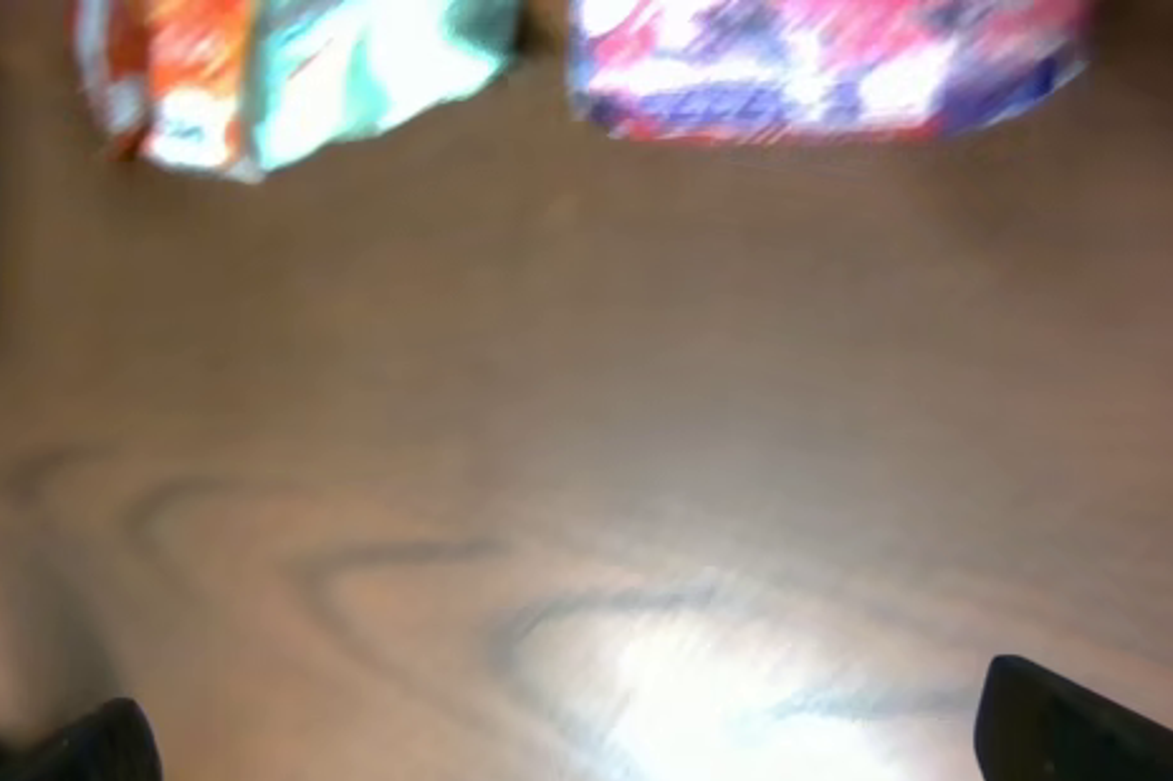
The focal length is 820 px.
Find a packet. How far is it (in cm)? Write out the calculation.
Pixel: (719, 72)
Edge pixels: (572, 70), (1078, 70)
Apparent span = 1078 - 572 = 506 px
Physical span ≈ 12.4 cm
Distance = focal length × physical span / apparent span = 820 × 12.4 / 506 = 20.1 cm
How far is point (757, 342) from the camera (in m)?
0.266
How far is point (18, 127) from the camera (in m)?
0.418
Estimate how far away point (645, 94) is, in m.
0.222
